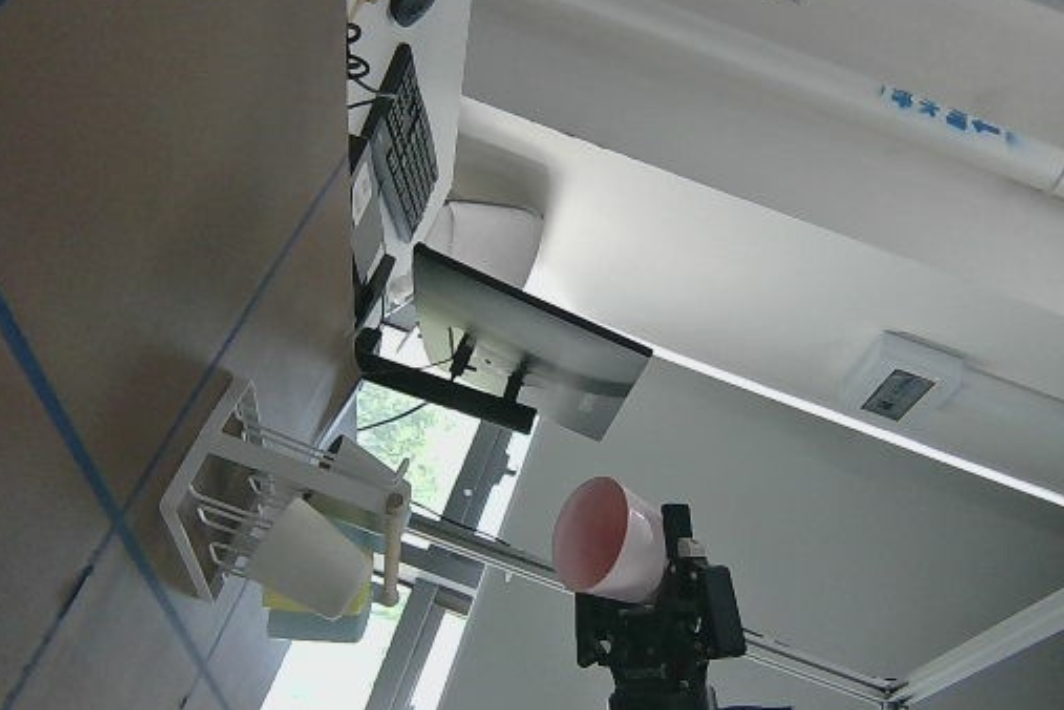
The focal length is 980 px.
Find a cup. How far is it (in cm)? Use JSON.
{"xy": [609, 553], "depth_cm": 76.5}
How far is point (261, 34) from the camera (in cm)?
60.8
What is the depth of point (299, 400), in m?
0.892
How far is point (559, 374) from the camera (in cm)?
133.9
